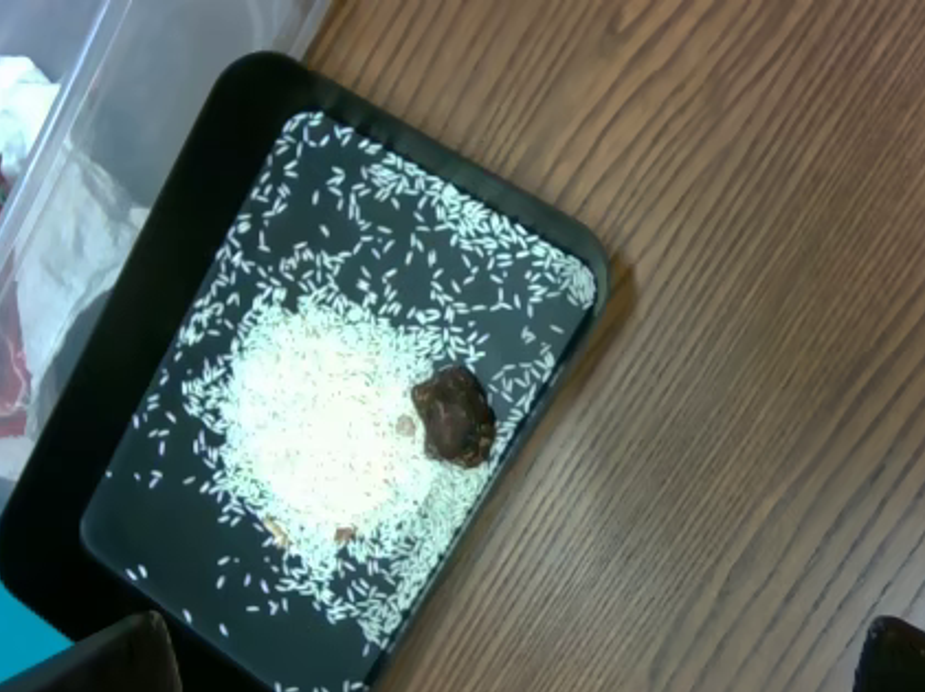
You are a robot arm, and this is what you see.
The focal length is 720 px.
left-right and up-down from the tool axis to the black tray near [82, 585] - Left by 21 cm; down by 16 cm.
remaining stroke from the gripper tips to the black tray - 20 cm.
